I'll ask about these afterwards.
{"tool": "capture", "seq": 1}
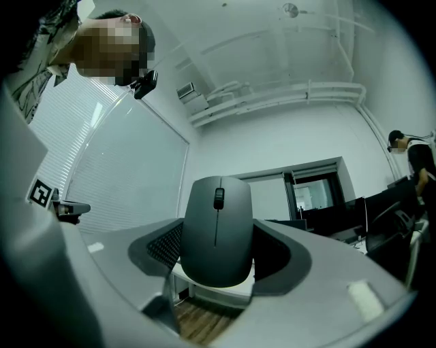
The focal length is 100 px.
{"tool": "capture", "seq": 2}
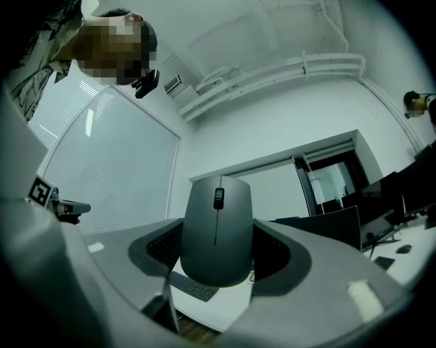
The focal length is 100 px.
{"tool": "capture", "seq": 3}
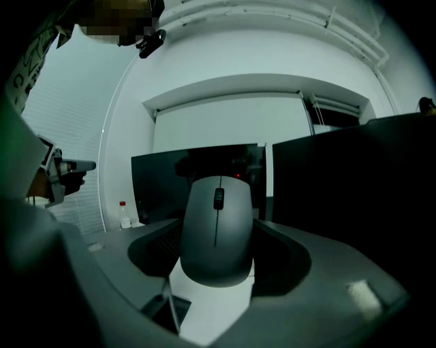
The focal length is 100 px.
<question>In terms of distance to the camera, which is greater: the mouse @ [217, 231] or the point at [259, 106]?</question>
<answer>the point at [259, 106]</answer>
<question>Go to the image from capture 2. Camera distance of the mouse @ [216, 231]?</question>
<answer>8.6 cm, roughly.</answer>
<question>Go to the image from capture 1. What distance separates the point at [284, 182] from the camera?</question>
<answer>121.8 cm from the camera.</answer>
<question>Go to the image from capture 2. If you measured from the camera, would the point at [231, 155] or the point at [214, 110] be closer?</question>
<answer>The point at [231, 155] is closer.</answer>
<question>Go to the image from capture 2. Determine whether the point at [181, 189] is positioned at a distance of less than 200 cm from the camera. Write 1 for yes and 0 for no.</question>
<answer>1</answer>
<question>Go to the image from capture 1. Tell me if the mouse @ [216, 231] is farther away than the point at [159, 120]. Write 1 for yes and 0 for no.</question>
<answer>0</answer>
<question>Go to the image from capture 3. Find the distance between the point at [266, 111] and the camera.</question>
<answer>I'd estimate 62.2 cm.</answer>
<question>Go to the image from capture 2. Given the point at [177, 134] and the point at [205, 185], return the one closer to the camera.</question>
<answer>The point at [205, 185], it seems.</answer>
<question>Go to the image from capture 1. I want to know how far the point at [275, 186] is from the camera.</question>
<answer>Approximately 124.2 cm.</answer>
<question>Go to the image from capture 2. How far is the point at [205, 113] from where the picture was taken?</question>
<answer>Depth: 196.2 cm.</answer>
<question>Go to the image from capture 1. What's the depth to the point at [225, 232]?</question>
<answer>8.6 cm from the camera.</answer>
